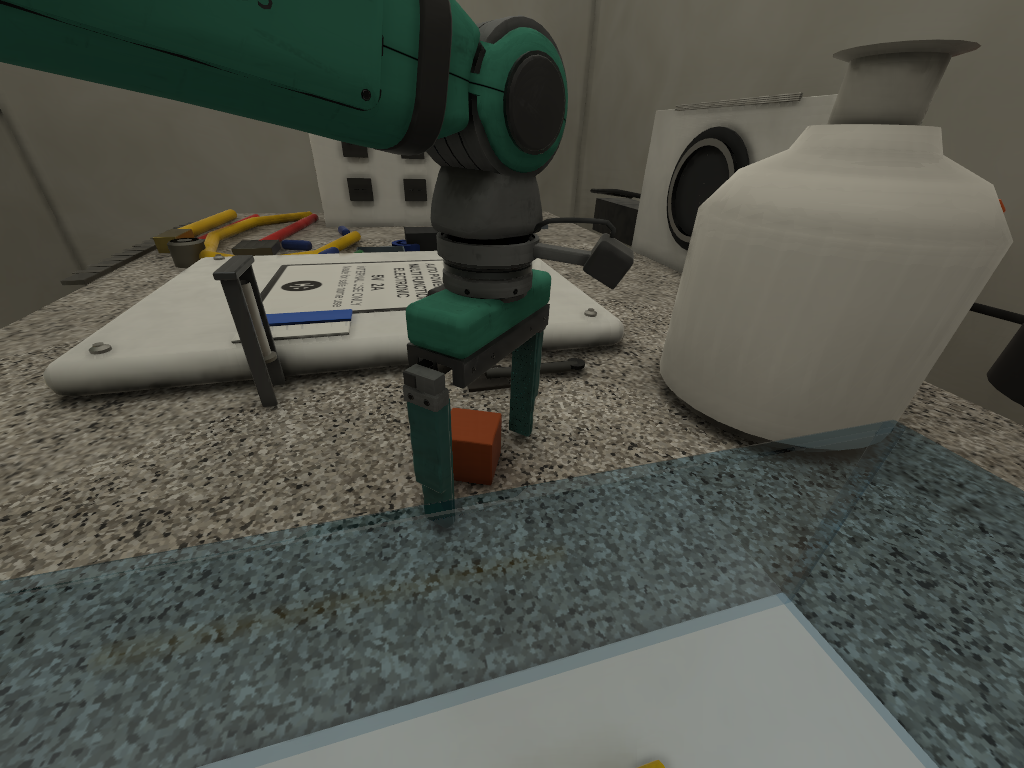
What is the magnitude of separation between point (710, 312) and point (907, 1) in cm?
130.8

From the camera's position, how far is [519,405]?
1.364 feet

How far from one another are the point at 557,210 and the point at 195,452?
289.4 cm

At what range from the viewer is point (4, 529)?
32.1 cm

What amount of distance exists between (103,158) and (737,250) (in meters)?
3.115

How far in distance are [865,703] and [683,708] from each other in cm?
10.6

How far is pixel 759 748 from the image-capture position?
213 millimetres

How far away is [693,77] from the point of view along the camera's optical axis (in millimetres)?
1709

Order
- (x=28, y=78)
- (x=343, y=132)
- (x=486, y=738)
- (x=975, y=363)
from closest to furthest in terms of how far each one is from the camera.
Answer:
(x=343, y=132), (x=486, y=738), (x=975, y=363), (x=28, y=78)

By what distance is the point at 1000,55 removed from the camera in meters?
0.871

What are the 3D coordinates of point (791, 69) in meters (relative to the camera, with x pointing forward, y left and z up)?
(1.307, -0.900, 1.012)

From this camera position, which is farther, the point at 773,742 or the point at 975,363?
the point at 975,363

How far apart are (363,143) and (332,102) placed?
2.8 centimetres

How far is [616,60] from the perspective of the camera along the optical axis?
7.312ft

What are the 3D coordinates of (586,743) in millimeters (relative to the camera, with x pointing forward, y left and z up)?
(213, -39, -188)

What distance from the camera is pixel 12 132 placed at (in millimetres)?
1994

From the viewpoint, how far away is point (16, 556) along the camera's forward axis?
301 mm

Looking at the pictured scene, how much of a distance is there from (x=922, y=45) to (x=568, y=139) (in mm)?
2732

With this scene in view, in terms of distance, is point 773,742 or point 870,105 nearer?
point 773,742

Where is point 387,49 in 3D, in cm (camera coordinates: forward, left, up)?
(16.6, 5.1, 13.7)

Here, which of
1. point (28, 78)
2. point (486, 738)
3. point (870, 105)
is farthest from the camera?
point (28, 78)

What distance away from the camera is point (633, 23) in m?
2.052

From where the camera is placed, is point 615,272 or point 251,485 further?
point 251,485
